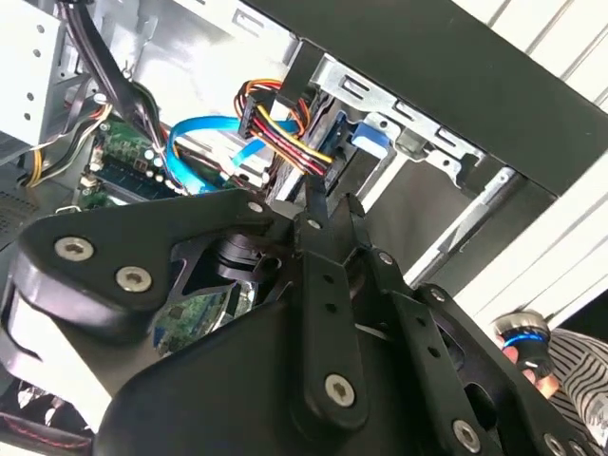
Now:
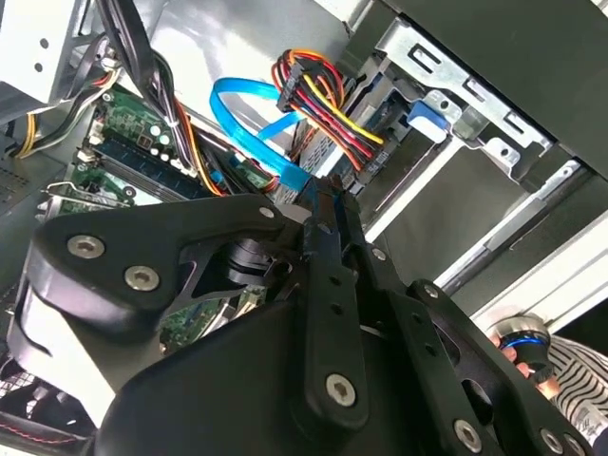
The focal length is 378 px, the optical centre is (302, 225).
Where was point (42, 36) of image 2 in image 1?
[27, 90]
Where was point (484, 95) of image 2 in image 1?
[414, 115]
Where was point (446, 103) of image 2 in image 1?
[384, 122]
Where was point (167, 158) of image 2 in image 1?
[162, 179]
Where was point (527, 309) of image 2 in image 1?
[526, 304]
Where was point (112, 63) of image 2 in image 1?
[104, 97]
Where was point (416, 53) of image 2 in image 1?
[346, 83]
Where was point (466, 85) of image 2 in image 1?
[396, 107]
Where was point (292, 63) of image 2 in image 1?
[247, 95]
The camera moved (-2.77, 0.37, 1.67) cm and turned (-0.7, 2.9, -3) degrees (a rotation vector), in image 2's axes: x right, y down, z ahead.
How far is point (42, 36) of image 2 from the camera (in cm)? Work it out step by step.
Match in image 1: (27, 90)
Lens distortion: small
Without the rotation = (27, 90) rotated by (0.7, -2.9, 3) degrees = (3, 64)
Shift in x = 3 - 42 = -39 px
Pixels from centre = 3 - 302 = -299 px
Depth = (focal length × move right - pixels from centre × move ahead) / shift = (378 × (-2.77) - (-299) × 1.67) / (-39) = (-1047.06 - (-499.33)) / (-39) = -547.73 / (-39) = 14.0 cm
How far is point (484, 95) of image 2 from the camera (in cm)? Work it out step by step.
Match in image 1: (414, 115)
Lens distortion: small
Without the rotation = (414, 115) rotated by (0.7, -2.9, 3) degrees = (399, 117)
Shift in x = 399 - 484 = -85 px
Pixels from centre = 399 - 302 = 97 px
Depth = (focal length × move right - pixels from centre × move ahead) / shift = (378 × (-2.77) - 97 × 1.67) / (-85) = (-1047.06 - 161.99) / (-85) = -1209.05 / (-85) = 14.2 cm
